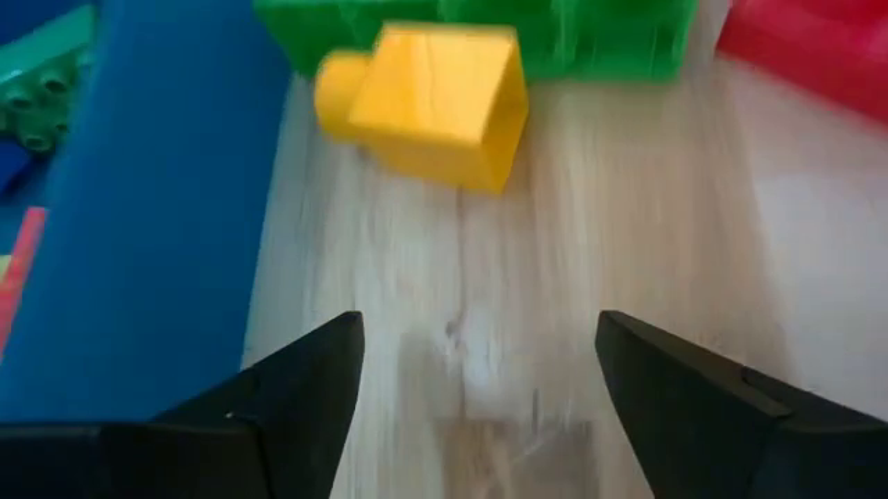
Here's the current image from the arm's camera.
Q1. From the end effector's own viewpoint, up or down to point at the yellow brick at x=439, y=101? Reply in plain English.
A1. It has to go up to point at the yellow brick at x=439, y=101.

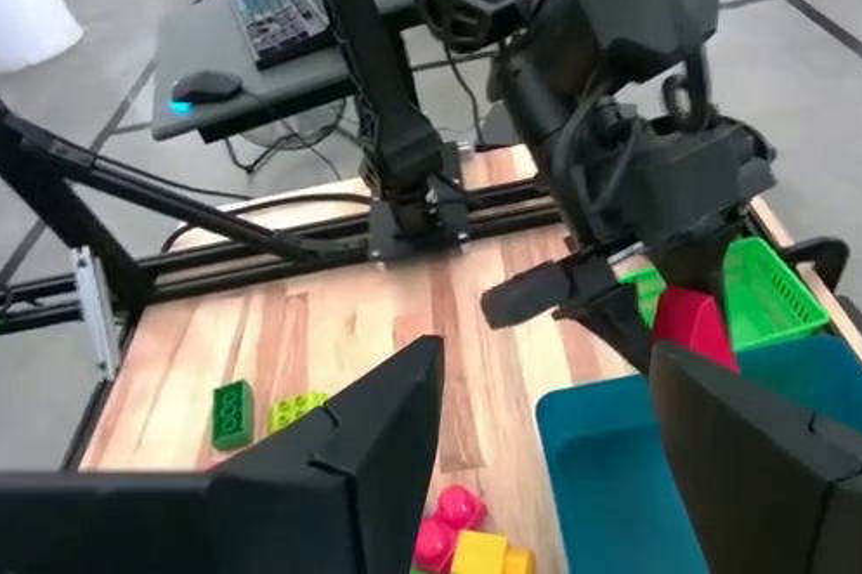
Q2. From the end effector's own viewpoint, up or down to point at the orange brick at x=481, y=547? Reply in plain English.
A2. It has to go down to point at the orange brick at x=481, y=547.

